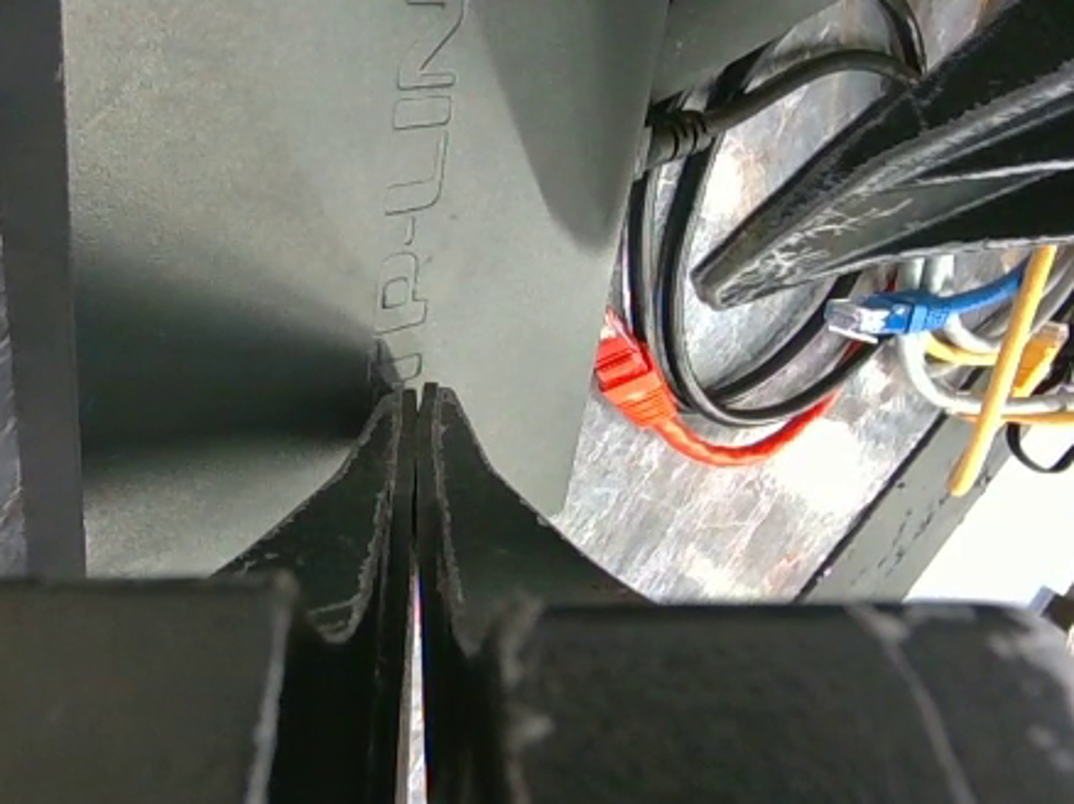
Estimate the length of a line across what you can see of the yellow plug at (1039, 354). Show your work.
Physical span ≈ 3.6 cm
Edges: (1018, 395), (1056, 324)
Span in pixels = sqrt((1056 - 1018)^2 + (395 - 324)^2) = 81 px
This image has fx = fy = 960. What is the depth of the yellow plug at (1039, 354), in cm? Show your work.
Distance = focal length * physical span / span in pixels = 960 * 3.6 / 81 = 42.7 cm
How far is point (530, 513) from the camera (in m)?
0.096
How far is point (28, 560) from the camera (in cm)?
14.9
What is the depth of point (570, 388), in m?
0.180
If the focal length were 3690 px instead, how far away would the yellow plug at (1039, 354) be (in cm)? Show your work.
Distance = focal length * physical span / span in pixels = 3690 * 3.6 / 81 = 164.0 cm
